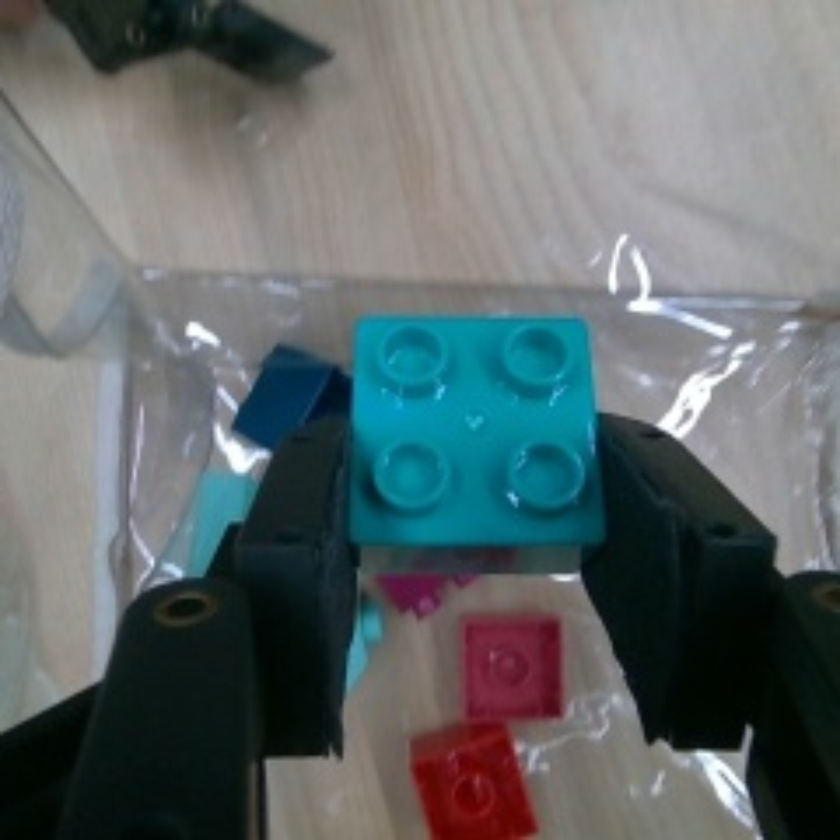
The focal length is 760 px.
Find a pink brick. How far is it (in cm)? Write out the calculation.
Position in the image: (512, 666)
Endpoints: (512, 614), (512, 719)
Apparent span = 719 - 614 = 105 px
Real span: about 3.3 cm
Distance from the camera = focal length * real span / apparent span = 760 * 3.3 / 105 = 23.9 cm
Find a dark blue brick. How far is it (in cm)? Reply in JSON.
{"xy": [285, 386], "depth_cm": 22.7}
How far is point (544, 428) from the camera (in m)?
0.103
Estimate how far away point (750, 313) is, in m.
0.257
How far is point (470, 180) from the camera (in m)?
0.257
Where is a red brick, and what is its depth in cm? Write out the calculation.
Position in the image: (470, 782)
Endpoints: (423, 801), (520, 773)
Apparent span = sqrt((520 - 423)^2 + (801 - 773)^2) = 101 px
Real span: about 3.0 cm
Distance from the camera = focal length * real span / apparent span = 760 * 3.0 / 101 = 22.6 cm
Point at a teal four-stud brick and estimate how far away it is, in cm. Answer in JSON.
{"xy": [474, 435], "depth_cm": 10.3}
